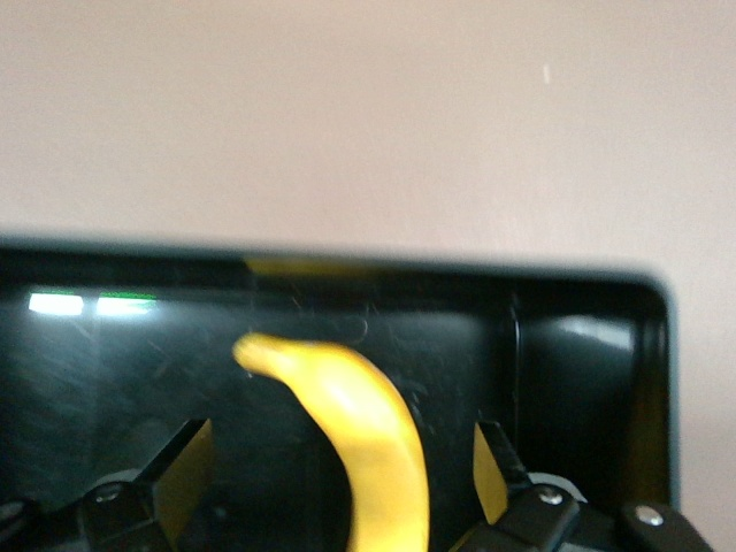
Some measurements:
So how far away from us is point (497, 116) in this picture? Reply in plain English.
I'd say 24.7cm.
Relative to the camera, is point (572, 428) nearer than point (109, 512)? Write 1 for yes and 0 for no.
0
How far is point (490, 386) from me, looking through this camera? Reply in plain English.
23.3cm.
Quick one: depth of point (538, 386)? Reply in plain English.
21.8cm.
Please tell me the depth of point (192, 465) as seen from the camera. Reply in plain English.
It's 13.5cm away.
